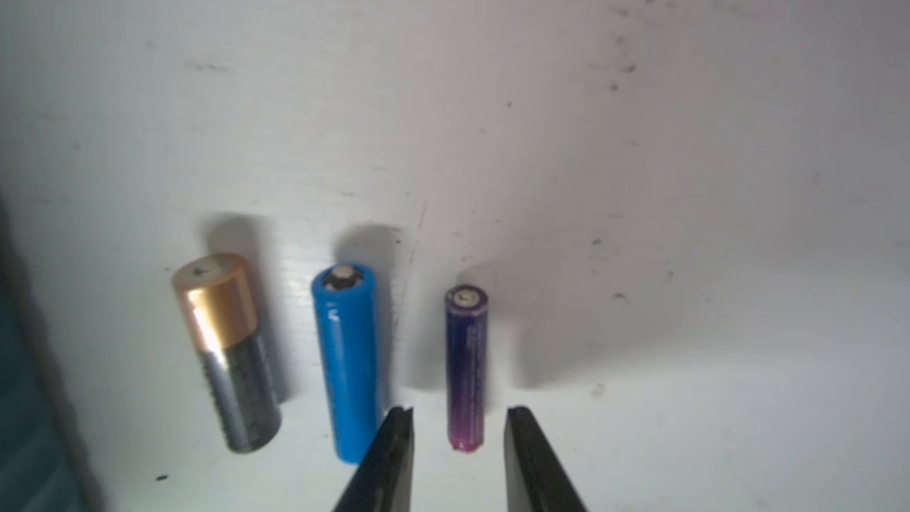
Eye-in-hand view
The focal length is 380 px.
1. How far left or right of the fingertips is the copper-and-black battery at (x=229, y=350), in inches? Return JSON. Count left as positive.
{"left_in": 1.9}
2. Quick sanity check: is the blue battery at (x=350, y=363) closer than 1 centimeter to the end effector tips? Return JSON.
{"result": false}
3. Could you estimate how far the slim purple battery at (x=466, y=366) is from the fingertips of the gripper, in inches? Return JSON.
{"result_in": 0.7}
